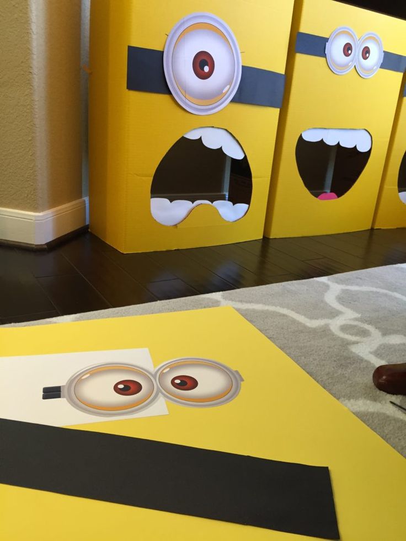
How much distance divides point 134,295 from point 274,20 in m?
0.92

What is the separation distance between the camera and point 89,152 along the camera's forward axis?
1449 mm

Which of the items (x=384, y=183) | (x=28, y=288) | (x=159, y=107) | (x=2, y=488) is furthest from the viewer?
(x=384, y=183)

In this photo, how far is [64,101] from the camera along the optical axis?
1.34 m

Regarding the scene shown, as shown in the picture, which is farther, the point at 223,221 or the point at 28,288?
the point at 223,221

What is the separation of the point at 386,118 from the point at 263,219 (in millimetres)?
645

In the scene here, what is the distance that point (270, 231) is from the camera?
1622 millimetres

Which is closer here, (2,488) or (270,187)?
(2,488)

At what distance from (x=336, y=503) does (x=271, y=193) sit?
1.23m

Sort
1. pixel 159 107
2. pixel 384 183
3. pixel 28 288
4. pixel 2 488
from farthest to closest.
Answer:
pixel 384 183 > pixel 159 107 > pixel 28 288 > pixel 2 488

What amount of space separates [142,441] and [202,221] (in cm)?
98

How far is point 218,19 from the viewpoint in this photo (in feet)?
4.10

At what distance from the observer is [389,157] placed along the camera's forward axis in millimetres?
1832

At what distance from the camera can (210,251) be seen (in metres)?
1.43

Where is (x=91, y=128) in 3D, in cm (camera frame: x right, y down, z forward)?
(-34, -43, 141)

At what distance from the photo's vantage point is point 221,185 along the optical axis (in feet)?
6.24

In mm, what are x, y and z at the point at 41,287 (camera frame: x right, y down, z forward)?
(-365, 39, 1055)

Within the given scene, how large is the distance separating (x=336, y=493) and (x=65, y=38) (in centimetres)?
129

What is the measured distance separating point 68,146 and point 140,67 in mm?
354

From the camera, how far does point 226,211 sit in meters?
1.50

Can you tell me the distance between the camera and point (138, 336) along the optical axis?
2.51 ft

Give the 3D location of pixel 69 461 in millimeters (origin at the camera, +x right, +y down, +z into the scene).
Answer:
(-137, 196, 478)

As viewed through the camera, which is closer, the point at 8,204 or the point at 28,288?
the point at 28,288
